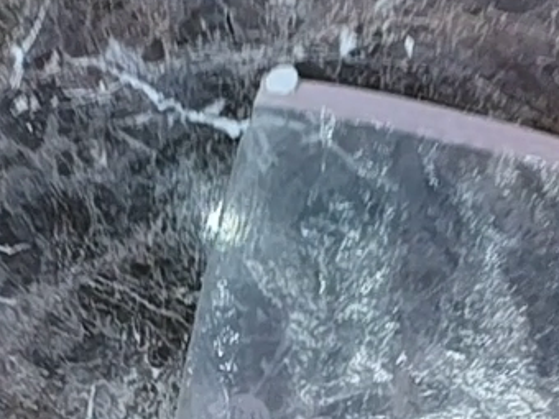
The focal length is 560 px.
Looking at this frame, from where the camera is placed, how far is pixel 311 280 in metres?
0.25

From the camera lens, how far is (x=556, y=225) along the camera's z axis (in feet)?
0.70

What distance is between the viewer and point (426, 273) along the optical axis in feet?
0.76

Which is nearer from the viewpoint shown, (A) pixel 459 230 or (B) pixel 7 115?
(A) pixel 459 230

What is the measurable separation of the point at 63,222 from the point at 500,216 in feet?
0.77

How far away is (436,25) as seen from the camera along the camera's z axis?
0.818ft

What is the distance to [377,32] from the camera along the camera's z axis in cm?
26.0

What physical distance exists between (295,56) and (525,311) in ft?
0.53

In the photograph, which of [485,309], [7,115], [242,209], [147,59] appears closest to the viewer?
[485,309]

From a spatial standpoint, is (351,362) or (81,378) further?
(81,378)

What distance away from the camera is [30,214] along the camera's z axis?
0.33 m

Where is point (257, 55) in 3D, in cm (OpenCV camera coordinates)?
(-1.2, -7.9, 28.3)

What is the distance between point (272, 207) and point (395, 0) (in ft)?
0.39

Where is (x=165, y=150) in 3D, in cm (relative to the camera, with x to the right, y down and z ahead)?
(-6.0, -3.1, 29.3)

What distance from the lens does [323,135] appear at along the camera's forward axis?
0.852 ft

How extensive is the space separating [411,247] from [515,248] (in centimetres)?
4.4

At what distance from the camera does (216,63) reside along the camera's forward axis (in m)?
0.29

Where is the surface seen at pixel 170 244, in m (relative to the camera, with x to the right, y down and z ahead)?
(-0.055, 0.017, 0.281)

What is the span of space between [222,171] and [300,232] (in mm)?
52

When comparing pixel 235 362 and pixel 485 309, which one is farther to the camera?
pixel 235 362

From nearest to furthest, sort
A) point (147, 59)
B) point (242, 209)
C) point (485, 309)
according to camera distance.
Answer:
point (485, 309)
point (242, 209)
point (147, 59)

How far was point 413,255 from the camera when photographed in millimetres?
233

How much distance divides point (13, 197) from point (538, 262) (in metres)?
0.30
